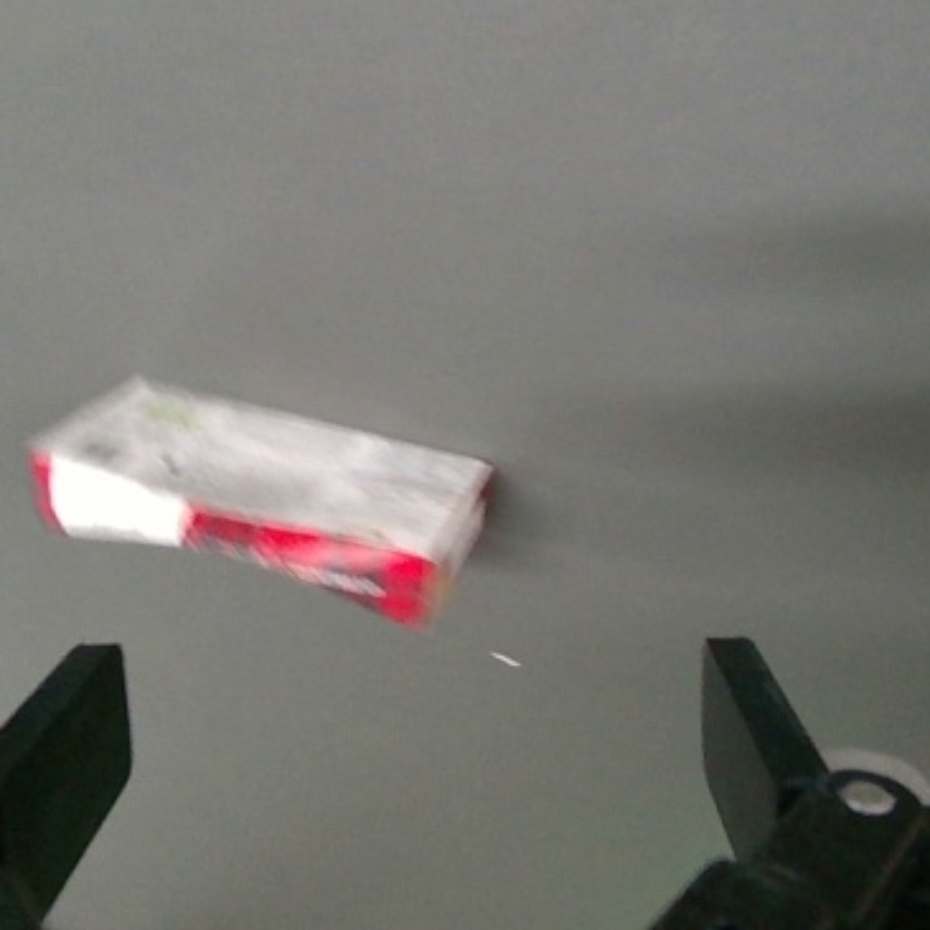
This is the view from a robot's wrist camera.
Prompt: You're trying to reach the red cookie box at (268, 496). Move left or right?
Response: left

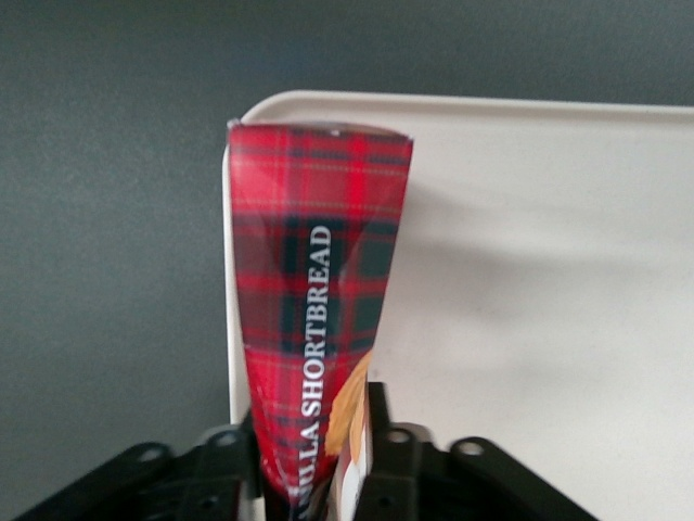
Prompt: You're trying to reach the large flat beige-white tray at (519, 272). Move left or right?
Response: right

